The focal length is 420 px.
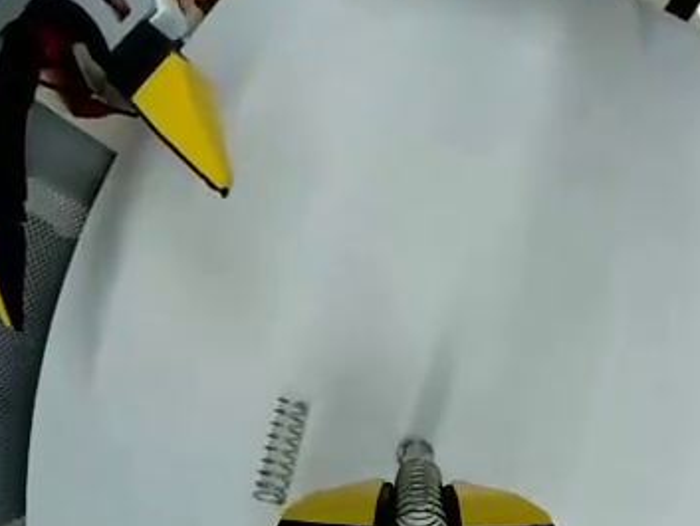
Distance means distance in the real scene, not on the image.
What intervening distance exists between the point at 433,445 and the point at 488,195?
131 millimetres

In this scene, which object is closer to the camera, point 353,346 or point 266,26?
point 353,346

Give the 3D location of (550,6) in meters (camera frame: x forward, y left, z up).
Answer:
(0.257, -0.146, 0.206)

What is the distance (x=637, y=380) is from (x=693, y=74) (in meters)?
0.257

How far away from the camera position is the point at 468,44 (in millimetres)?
249

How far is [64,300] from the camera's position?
0.232m

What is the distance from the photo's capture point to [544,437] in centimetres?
17.3

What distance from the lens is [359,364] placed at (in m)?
0.196

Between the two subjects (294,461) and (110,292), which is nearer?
(294,461)

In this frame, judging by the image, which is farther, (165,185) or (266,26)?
(266,26)

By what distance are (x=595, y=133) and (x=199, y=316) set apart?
0.254 m

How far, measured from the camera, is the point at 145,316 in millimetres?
218

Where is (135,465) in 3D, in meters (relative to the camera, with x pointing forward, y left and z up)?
(0.194, 0.124, -0.108)

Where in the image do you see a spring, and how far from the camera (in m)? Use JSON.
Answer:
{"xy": [417, 521], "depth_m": 0.091}

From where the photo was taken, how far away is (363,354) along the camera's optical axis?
0.197 metres

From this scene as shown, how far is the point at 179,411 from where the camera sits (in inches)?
7.86

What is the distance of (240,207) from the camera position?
0.754ft

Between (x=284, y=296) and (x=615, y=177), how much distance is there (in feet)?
0.656
